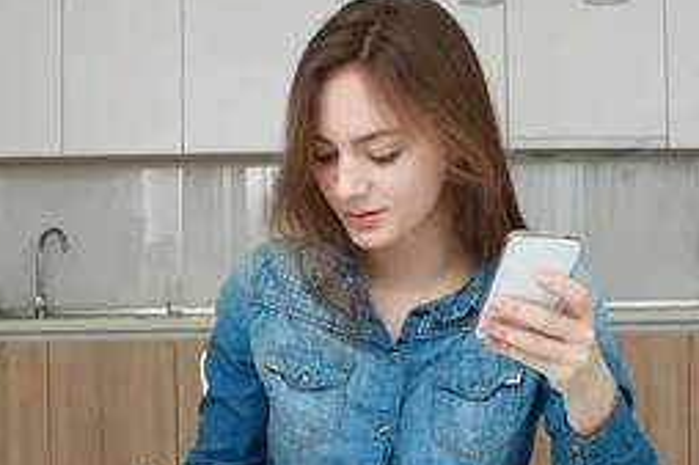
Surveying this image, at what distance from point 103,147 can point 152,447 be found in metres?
1.07

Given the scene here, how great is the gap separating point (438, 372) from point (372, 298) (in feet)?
0.48

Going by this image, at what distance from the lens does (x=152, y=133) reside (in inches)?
179

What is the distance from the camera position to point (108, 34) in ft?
14.9

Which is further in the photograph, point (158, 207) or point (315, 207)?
point (158, 207)

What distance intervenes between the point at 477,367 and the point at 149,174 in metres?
3.50

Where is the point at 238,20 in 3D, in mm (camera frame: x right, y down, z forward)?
(-390, -742, 4528)

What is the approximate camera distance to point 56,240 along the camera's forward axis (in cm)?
484

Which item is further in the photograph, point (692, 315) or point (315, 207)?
point (692, 315)

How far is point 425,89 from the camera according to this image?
1429mm

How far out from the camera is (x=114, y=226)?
4.84 m

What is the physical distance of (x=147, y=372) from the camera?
4254 mm

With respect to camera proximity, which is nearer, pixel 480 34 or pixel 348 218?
pixel 348 218

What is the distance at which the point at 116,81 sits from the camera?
4.54 m

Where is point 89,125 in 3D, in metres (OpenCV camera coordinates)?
(-0.91, -0.38, 4.54)

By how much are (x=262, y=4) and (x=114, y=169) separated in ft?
2.85

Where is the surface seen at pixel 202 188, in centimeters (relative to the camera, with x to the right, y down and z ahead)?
(-55, -16, 484)

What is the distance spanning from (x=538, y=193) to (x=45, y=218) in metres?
1.85

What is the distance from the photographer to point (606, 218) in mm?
4798

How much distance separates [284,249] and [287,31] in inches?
119

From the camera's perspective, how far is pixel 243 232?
481 centimetres
